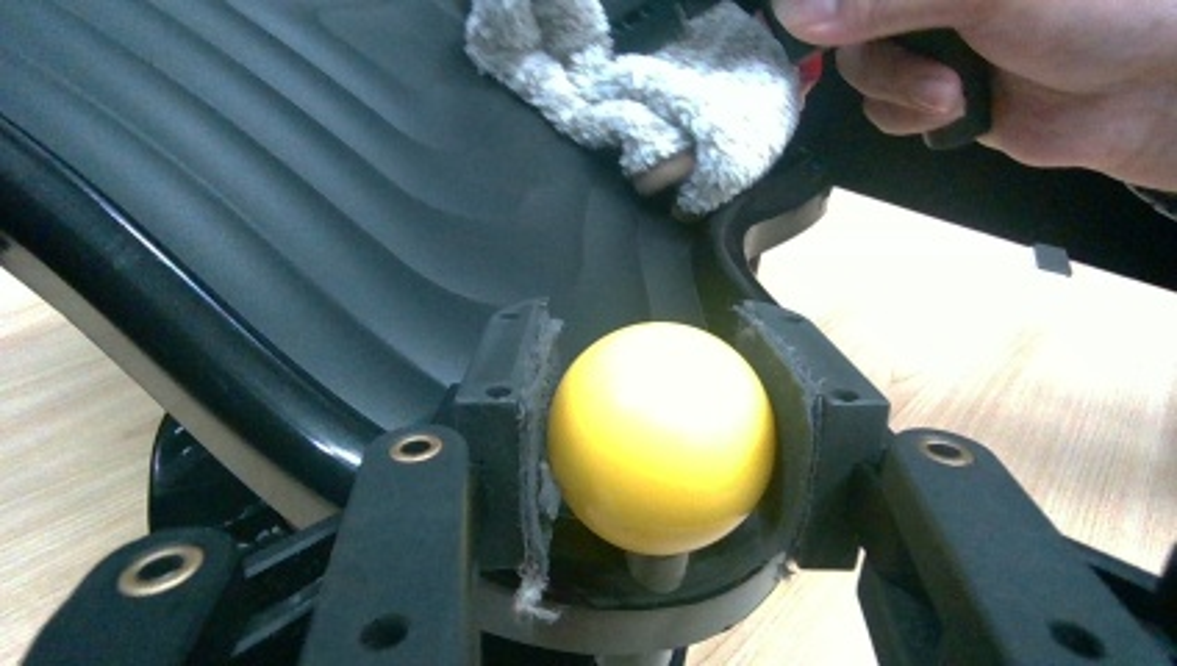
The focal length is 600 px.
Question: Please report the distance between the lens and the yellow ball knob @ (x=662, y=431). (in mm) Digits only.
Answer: 79

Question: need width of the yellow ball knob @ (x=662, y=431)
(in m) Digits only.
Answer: 0.032

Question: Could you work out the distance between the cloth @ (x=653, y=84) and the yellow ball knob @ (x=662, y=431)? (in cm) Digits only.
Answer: 14.6

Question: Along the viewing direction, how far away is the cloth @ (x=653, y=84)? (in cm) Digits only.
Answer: 19.2

